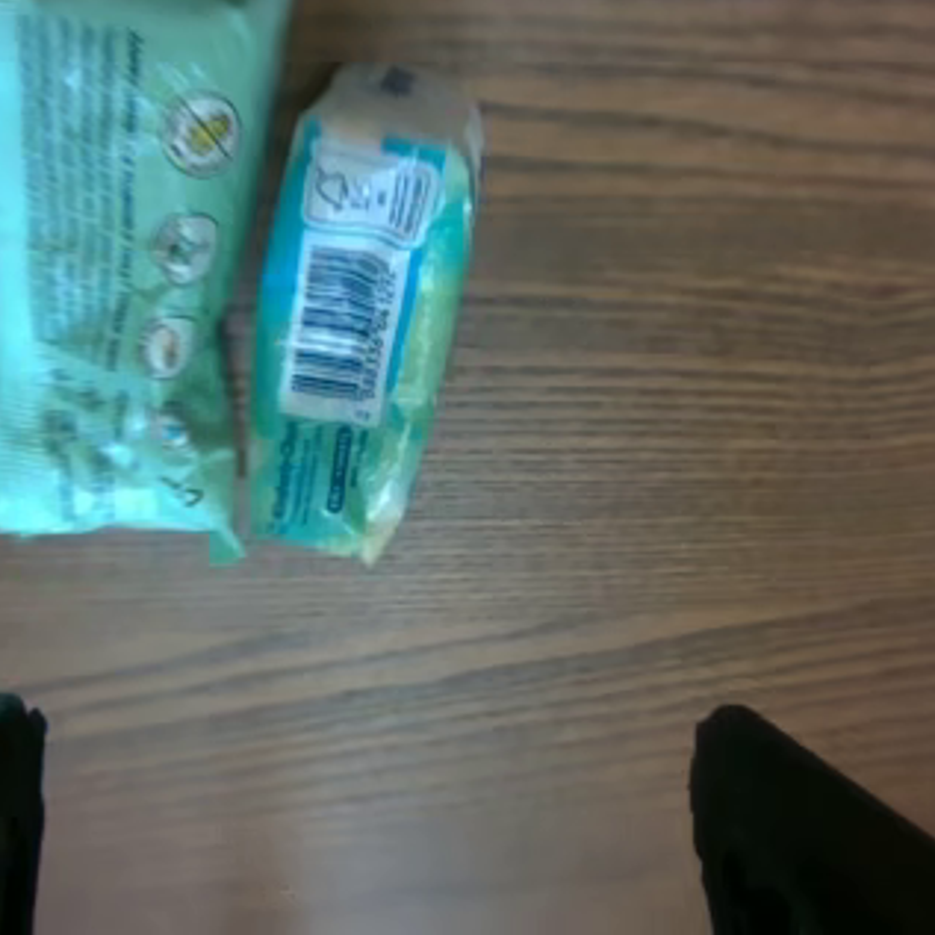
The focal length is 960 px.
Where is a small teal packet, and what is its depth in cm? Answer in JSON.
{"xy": [352, 317], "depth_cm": 14.4}
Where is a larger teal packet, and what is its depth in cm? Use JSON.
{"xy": [30, 225], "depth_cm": 15.5}
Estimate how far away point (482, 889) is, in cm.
30.0
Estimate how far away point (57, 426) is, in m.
0.18
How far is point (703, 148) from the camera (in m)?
0.18
